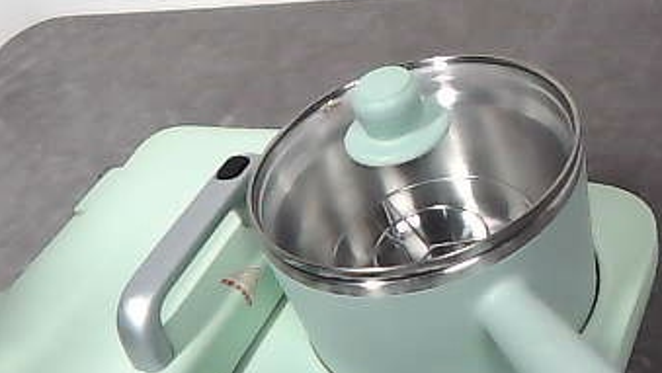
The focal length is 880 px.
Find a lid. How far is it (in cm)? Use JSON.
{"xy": [420, 170], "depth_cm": 41.1}
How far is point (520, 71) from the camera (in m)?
0.421
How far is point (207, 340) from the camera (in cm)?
45.8
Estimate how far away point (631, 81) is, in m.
0.629
